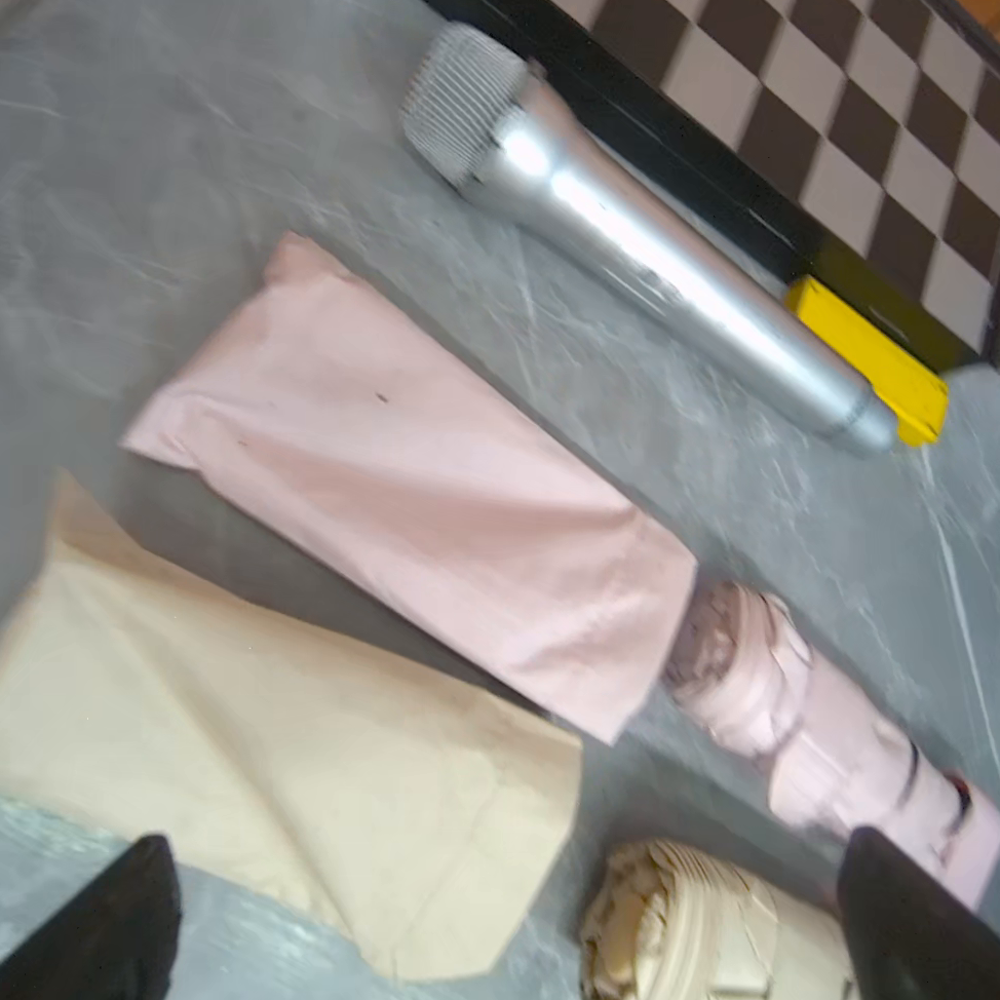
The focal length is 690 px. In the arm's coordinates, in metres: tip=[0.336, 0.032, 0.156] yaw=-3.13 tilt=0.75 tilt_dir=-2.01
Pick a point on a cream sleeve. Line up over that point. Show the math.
Cream sleeve: at (255, 727)
Where the gripper would land: (371, 745)
Offset right in the picture ~ -0.031 m
Offset up in the picture ~ 0.006 m
Picture right, in the arm's axes = (cos(yaw), sin(yaw)) = (cos(-3.13), sin(-3.13)) = (-1.000, -0.012)
Picture up, in the arm's axes = (-sin(yaw), cos(yaw)) = (0.012, -1.000)
Move = offset right * picture right + offset up * picture up = -0.031 * (-1.000, -0.012) + 0.006 * (0.012, -1.000) = (0.031, -0.006) m
New position = tip + move = (0.336, 0.032) + (0.031, -0.006) = (0.367, 0.026) m
Length of the move = sqrt(0.031**2 + (-0.006)**2) = 0.032 m
Lined up already (within 0.02 m)? 0.032 >= 0.02, so no
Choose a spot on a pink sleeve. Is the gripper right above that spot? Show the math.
Pink sleeve: at (404, 493)
Where the gripper would land: (371, 745)
Offset right in the picture ~ 0.011 m
Offset up in the picture ~ 0.071 m
Picture right, in the arm's axes = (cos(yaw), sin(yaw)) = (cos(-3.13), sin(-3.13)) = (-1.000, -0.012)
Picture up, in the arm's axes = (-sin(yaw), cos(yaw)) = (0.012, -1.000)
Move = offset right * picture right + offset up * picture up = 0.011 * (-1.000, -0.012) + 0.071 * (0.012, -1.000) = (-0.010, -0.071) m
New position = tip + move = (0.336, 0.032) + (-0.010, -0.071) = (0.326, -0.039) m
Length of the move = sqrt((-0.010)**2 + (-0.071)**2) = 0.072 m
Lined up (within 0.02 m)? 0.072 >= 0.02, so no
